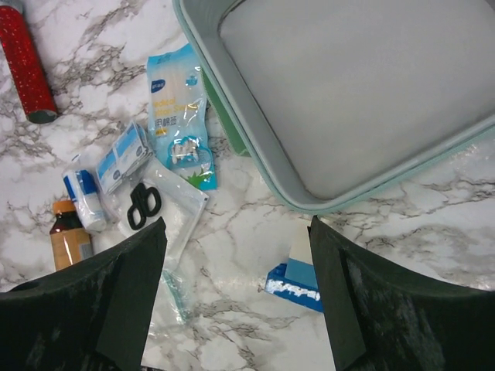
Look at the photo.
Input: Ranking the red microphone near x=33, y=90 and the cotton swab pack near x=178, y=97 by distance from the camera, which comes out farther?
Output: the red microphone
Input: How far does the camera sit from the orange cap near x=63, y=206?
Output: 39.7 centimetres
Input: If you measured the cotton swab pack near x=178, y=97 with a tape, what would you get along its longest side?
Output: 15.5 centimetres
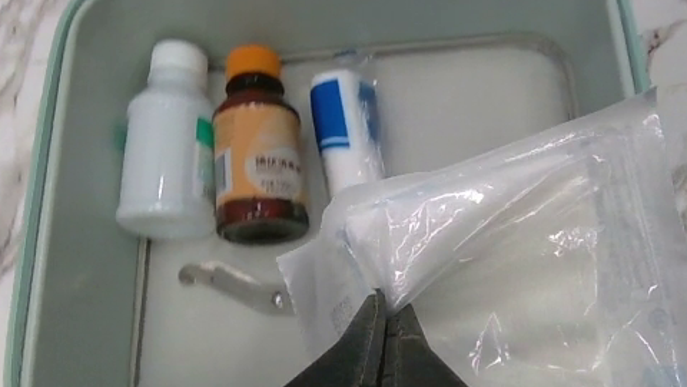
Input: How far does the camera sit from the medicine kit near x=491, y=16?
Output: 29.7 centimetres
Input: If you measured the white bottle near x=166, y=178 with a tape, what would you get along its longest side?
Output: 10.4 centimetres
